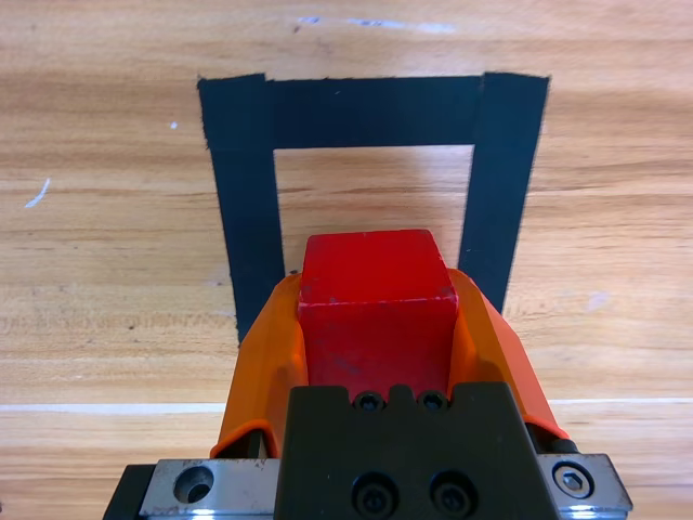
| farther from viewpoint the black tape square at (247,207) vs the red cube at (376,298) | black tape square |
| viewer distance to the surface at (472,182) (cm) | 13.8 |
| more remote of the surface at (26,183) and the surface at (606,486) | surface at (26,183) |
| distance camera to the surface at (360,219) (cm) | 14.4 |
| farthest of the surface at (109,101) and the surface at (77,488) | surface at (77,488) |
